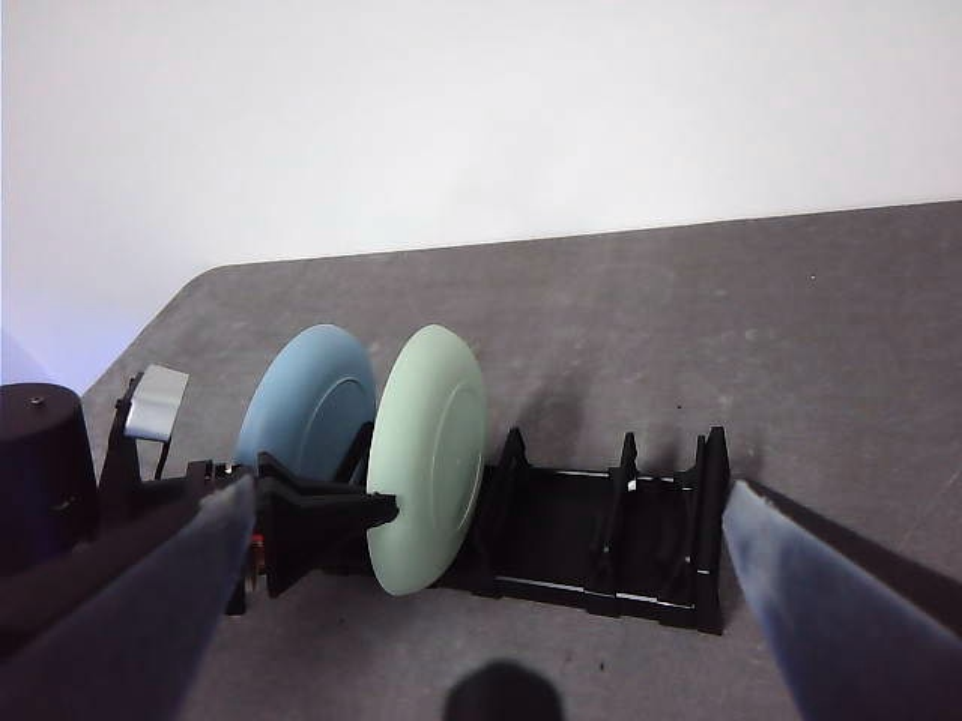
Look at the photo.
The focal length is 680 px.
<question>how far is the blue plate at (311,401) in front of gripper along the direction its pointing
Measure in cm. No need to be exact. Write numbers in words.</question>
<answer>Thirty-four centimetres</answer>
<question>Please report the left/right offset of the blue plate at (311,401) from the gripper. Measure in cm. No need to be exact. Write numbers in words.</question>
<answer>Left: thirteen centimetres</answer>
